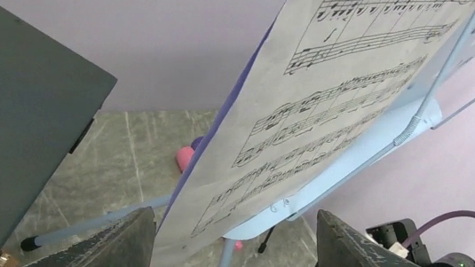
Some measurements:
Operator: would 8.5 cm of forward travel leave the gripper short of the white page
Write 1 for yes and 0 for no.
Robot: 0
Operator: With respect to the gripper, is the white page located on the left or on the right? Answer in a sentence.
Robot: From the hand's current position, the white page is to the right.
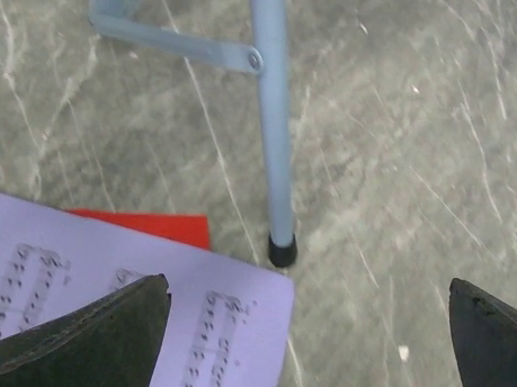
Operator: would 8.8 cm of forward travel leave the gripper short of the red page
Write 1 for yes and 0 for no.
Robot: 1
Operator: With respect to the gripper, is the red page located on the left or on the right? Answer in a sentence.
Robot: From the hand's current position, the red page is to the left.
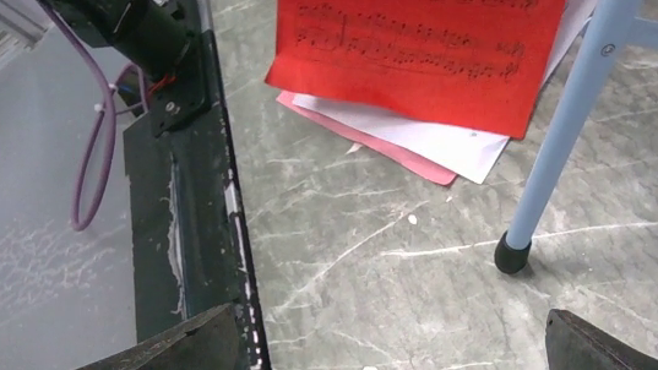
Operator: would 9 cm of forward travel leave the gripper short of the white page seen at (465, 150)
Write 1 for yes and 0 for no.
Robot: 1
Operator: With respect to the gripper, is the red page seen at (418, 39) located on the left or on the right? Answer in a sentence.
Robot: From the hand's current position, the red page seen at (418, 39) is to the right.
